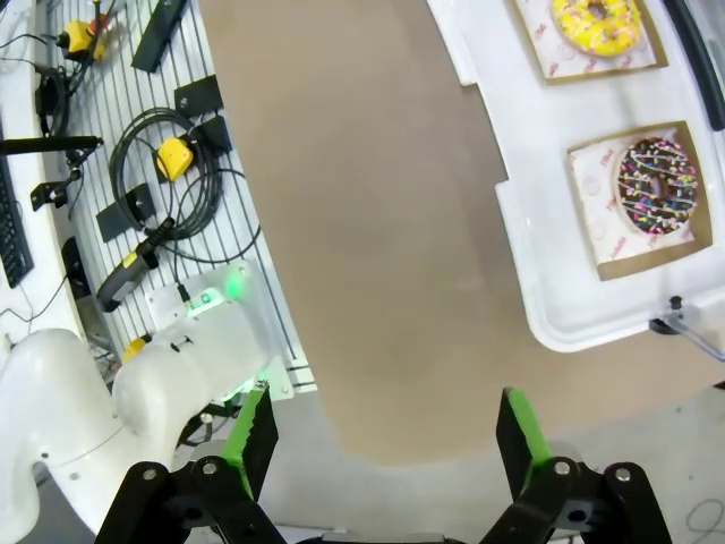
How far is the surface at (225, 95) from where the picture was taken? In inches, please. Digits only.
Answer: 16.9
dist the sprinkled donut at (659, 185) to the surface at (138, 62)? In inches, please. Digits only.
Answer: 31.2
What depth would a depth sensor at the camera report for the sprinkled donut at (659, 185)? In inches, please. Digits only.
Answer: 12.2
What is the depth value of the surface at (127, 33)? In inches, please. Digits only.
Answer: 23.5
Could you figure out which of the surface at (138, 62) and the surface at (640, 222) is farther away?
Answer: surface at (138, 62)
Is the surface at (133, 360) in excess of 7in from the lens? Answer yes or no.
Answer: Yes.
